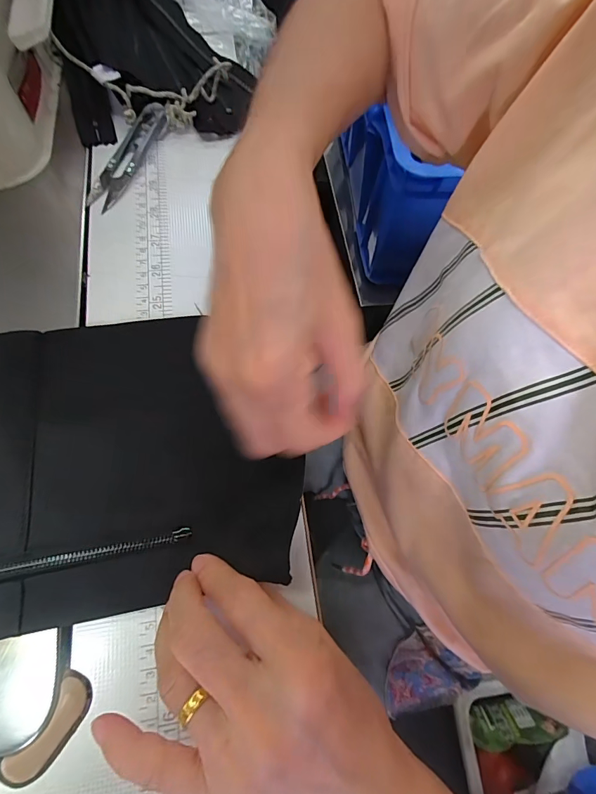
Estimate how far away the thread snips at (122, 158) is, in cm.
29.2
